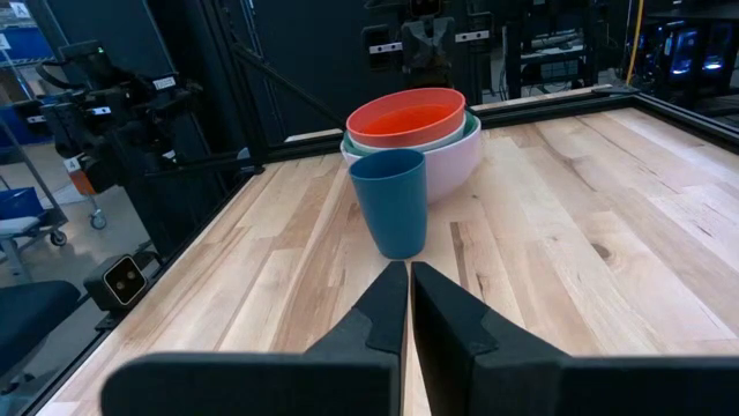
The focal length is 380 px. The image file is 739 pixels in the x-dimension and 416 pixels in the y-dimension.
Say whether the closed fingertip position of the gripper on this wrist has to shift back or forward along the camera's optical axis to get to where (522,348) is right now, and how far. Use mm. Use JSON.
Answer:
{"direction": "back", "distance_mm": 50}

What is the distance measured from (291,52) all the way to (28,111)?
99.1 centimetres

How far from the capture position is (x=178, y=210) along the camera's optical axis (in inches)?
81.96

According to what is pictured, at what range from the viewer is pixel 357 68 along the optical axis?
1479 millimetres

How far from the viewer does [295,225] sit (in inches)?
20.52

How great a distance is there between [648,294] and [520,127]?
45.8cm

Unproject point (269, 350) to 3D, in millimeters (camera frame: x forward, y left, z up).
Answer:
(324, 88, -121)

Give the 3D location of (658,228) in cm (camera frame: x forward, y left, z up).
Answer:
(36.7, -28.4, -1.7)

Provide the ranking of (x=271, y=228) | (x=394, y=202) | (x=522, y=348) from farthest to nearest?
(x=271, y=228) → (x=394, y=202) → (x=522, y=348)

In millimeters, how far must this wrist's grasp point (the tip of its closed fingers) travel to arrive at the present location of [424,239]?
304

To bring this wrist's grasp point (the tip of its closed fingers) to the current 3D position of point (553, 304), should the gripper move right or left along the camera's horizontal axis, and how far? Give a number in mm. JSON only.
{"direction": "right", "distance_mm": 141}

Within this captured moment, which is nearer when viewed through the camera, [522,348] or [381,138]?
[522,348]

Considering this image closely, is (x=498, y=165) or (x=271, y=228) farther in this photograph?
(x=498, y=165)

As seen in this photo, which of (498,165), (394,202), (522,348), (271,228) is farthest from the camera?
(498,165)

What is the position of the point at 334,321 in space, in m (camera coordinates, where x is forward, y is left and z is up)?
(0.340, 0.034, -0.101)

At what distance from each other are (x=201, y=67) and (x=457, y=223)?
1505 millimetres

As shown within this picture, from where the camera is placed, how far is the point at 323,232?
0.489 meters

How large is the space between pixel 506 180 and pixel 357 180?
0.840ft

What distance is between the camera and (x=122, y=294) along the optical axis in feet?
1.330

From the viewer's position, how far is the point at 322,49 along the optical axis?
1.470 m

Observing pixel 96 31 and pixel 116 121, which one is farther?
pixel 96 31

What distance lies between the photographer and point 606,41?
2.467 meters

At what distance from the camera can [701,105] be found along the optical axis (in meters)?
3.160

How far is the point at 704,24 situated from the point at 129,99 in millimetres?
3927

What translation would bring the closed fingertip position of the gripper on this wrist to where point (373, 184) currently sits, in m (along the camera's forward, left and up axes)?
(0.241, 0.008, 0.043)

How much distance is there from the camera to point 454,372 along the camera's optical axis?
0.222ft

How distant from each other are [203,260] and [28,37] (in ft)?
11.717
